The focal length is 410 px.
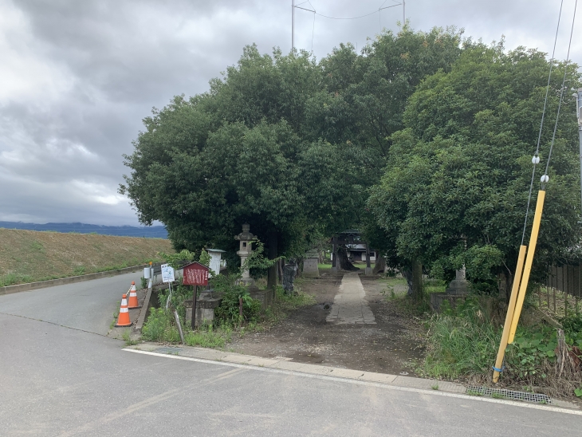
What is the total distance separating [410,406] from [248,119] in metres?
8.95

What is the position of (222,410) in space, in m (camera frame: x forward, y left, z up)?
(4.55, 0.76, -2.14)

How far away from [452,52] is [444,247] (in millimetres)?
7355

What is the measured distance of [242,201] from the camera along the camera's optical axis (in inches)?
436

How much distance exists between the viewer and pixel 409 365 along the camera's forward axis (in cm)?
679

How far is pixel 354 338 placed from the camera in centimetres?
904

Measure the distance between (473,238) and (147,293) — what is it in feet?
31.8

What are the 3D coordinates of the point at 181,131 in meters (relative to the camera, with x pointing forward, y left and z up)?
(11.35, 3.05, 2.41)

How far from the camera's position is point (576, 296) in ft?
25.5

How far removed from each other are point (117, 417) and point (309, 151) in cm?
761

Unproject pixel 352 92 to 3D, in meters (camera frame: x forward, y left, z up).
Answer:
(11.84, -1.79, 3.67)

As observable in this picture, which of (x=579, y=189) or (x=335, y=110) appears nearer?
(x=579, y=189)

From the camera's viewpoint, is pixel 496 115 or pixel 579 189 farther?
pixel 496 115

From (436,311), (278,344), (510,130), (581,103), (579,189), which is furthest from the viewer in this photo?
(436,311)

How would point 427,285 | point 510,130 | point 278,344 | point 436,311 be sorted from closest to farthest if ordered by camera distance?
point 510,130
point 278,344
point 436,311
point 427,285

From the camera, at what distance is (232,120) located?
11.8 m

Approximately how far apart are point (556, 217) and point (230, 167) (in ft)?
23.3

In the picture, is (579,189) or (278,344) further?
(278,344)

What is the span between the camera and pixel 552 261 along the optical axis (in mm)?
7355

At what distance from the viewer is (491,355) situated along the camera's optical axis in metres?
5.87

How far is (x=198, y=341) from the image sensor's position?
7.89 metres

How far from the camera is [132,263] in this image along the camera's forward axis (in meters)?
29.2

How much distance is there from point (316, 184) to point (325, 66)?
4697 millimetres
